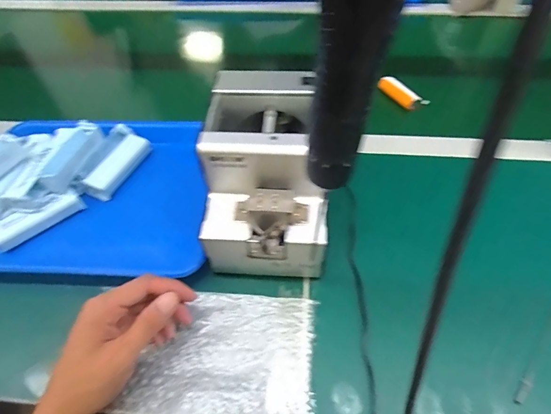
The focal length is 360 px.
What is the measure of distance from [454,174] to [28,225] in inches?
22.83

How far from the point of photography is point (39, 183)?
433 mm

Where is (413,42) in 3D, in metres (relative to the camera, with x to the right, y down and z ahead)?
(0.322, -0.382, 0.831)

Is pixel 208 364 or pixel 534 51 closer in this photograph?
pixel 208 364

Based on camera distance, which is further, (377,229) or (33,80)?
(33,80)

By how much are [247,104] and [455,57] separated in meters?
0.703

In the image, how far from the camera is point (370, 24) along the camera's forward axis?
0.163 metres

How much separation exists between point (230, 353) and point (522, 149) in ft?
1.620

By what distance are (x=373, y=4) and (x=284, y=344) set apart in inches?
11.95

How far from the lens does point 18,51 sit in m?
0.860

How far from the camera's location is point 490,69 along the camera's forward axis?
851 millimetres

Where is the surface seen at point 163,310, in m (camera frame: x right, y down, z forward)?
(-0.098, 0.091, 0.315)

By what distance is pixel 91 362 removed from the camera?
0.287 m

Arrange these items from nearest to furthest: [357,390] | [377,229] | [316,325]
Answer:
[357,390], [316,325], [377,229]

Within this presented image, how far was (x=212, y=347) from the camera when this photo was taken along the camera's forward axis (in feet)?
1.170

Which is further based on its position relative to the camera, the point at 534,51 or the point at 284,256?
the point at 534,51

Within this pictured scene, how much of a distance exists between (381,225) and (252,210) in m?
0.285

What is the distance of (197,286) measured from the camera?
398mm

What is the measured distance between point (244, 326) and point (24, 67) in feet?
3.163

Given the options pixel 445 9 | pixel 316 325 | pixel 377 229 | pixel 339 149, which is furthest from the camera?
pixel 445 9

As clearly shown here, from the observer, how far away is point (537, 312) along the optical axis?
382 mm

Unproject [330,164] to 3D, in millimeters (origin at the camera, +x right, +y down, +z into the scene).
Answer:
(34, -26, 221)

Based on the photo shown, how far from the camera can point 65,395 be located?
28.3 cm
